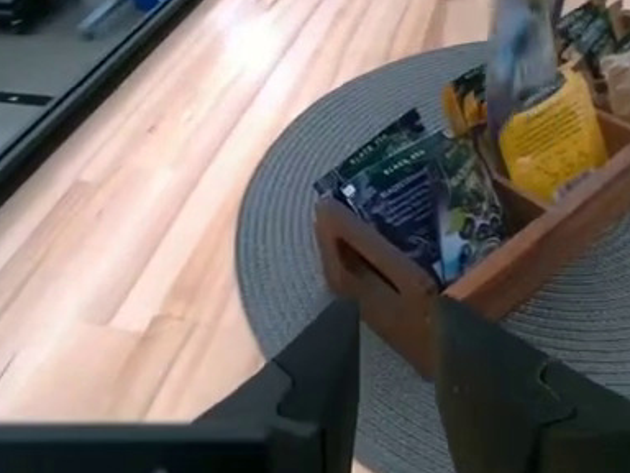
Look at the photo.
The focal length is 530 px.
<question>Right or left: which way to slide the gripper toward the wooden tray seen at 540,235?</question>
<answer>Right, judging by the image.</answer>
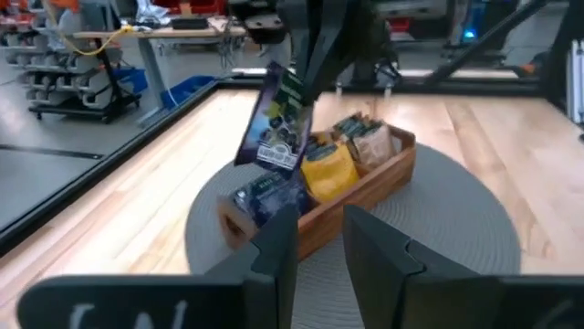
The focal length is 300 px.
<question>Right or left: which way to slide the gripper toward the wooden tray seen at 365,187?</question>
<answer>Right, judging by the image.</answer>
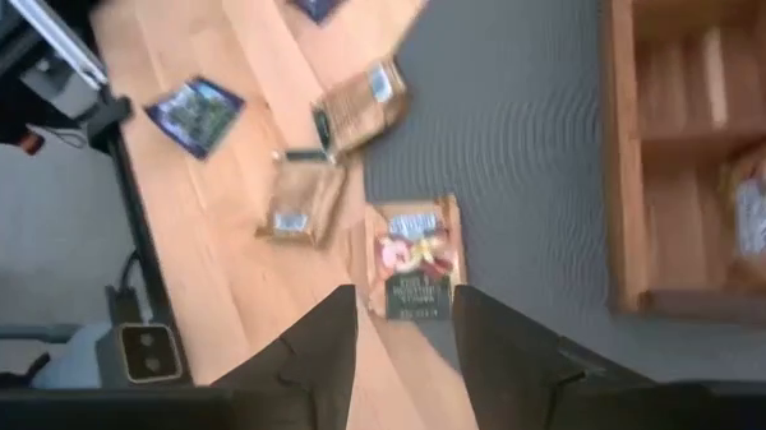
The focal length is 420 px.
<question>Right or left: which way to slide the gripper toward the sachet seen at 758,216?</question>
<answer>Right, judging by the image.</answer>
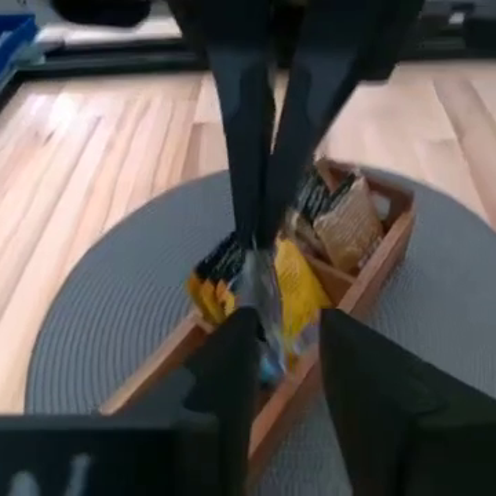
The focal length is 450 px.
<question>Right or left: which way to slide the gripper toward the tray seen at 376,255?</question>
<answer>Right, judging by the image.</answer>
